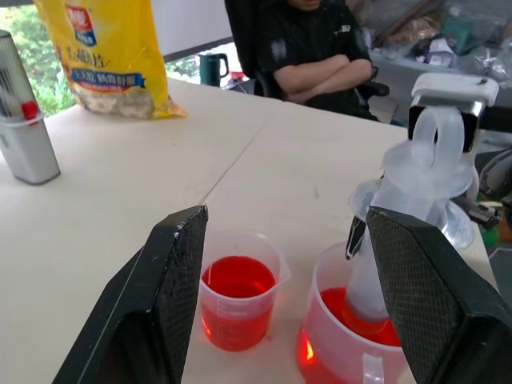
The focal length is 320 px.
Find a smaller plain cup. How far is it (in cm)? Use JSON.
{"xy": [235, 323], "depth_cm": 25.1}
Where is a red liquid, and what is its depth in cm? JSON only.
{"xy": [235, 276], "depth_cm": 28.8}
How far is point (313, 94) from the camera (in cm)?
109.7
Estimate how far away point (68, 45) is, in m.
0.538
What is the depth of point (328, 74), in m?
1.083
